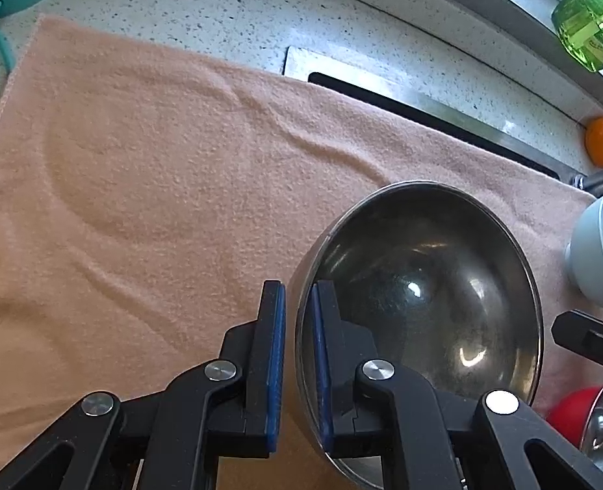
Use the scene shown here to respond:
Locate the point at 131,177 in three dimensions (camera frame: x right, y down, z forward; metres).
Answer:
(-0.090, -0.034, 0.196)

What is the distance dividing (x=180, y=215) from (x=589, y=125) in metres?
0.564

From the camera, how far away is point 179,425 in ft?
0.225

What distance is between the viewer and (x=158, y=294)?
18.9cm

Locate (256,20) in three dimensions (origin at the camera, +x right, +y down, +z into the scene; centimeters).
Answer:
(-3.8, -18.5, 29.3)

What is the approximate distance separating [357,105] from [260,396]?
0.739ft

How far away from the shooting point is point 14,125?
16.9 cm

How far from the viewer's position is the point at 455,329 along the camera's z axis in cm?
19.7

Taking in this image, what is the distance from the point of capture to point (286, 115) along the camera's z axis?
24.1cm

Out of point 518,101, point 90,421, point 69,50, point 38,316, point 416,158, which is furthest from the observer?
point 518,101

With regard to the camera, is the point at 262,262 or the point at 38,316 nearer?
the point at 38,316

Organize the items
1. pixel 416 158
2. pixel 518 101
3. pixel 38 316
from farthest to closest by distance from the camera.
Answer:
pixel 518 101, pixel 416 158, pixel 38 316

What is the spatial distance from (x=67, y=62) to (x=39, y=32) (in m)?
0.029

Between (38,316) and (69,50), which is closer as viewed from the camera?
(38,316)

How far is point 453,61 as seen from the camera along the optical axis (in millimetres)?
381

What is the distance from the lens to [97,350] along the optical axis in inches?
6.74

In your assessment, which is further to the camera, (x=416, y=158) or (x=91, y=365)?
(x=416, y=158)

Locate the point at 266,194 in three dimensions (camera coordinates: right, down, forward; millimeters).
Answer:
(-20, -28, 224)

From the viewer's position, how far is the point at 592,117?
453 millimetres

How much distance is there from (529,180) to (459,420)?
1.054 feet

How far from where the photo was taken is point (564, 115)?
461mm

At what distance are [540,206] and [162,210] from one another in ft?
1.054

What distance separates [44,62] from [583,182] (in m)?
0.552
